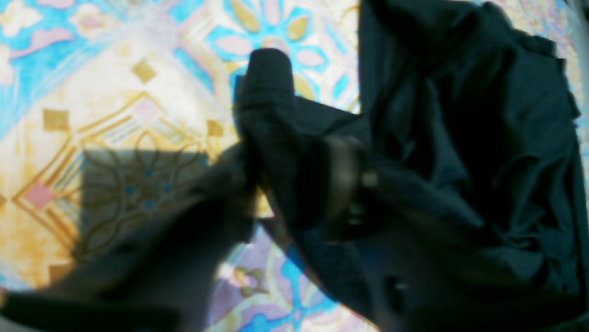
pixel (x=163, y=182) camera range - 9.7 centimeters
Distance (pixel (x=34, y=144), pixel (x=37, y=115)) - 0.9 centimeters
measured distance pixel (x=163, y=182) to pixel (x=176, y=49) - 5.4 centimeters
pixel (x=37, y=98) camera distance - 8.0 centimeters
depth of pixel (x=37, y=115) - 8.0 centimeters
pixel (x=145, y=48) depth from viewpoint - 9.6 centimeters
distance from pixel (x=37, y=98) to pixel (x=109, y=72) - 2.3 centimeters
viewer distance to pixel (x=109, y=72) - 9.0 centimeters
